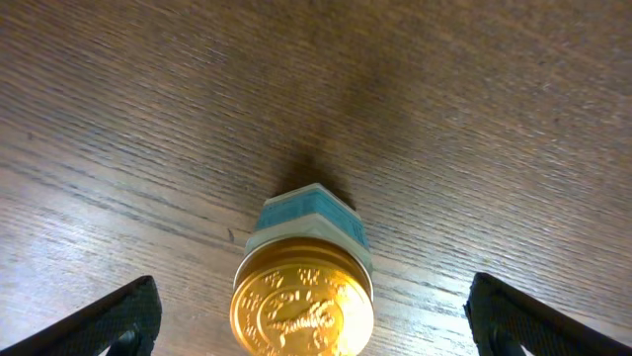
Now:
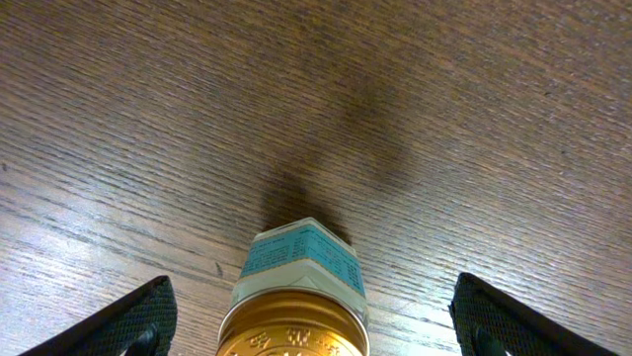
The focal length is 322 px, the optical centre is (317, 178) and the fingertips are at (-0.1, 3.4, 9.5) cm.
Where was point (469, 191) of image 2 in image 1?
[467, 158]
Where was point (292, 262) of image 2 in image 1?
[302, 217]
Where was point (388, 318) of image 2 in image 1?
[390, 282]
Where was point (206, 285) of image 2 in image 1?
[219, 250]
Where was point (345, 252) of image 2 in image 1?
[350, 214]
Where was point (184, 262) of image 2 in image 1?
[197, 228]
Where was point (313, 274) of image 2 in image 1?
[321, 226]
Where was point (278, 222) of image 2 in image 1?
[287, 188]
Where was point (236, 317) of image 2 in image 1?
[251, 263]
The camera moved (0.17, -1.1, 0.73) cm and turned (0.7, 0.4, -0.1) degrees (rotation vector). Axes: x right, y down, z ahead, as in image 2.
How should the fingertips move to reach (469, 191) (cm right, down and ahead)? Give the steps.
Match in image 1: (467, 158)
Lens distortion: small
Corrected for the turn = (467, 158) rotated by (-0.7, -0.4, 0.1) degrees = (464, 162)
Disparity in y = 162 - 191 = -29 px
Pixels from centre = 162 - 178 = -16 px
Depth = (focal length * move down - pixels from centre * move ahead) / disparity = (322 * (-1.1) - (-16) * 0.73) / (-29) = (-354.2 - (-11.68)) / (-29) = -342.52 / (-29) = 11.8 cm
Right of the camera = (x - centre x) * depth / focal length = (469 - 317) * 11.8 / 322 = 5.6 cm
Down from the camera = (y - centre y) * depth / focal length = (191 - 178) * 11.8 / 322 = 0.5 cm
Offset = (right, down, depth) - fingertips = (5.6, 0.5, 11.8) - (-0.1, 3.4, 9.5) = (5.7, -2.9, 2.3) cm
Would closing now pinch that exact spot? no
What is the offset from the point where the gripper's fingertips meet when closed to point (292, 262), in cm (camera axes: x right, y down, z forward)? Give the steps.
Match in image 1: (302, 217)
Lens distortion: small
Corrected for the turn = (302, 217) rotated by (-0.7, -0.4, 0.1) degrees = (300, 221)
Disparity in y = 221 - 262 = -41 px
Pixels from centre = 221 - 178 = 43 px
Depth = (focal length * move down - pixels from centre * move ahead) / disparity = (322 * (-1.1) - 43 * 0.73) / (-41) = (-354.2 - 31.39) / (-41) = -385.59 / (-41) = 9.4 cm
Right of the camera = (x - centre x) * depth / focal length = (292 - 317) * 9.4 / 322 = -0.7 cm
Down from the camera = (y - centre y) * depth / focal length = (262 - 178) * 9.4 / 322 = 2.5 cm
Offset = (right, down, depth) - fingertips = (-0.7, 2.5, 9.4) - (-0.1, 3.4, 9.5) = (-0.6, -0.9, -0.1) cm
Would closing now pinch that exact spot? yes
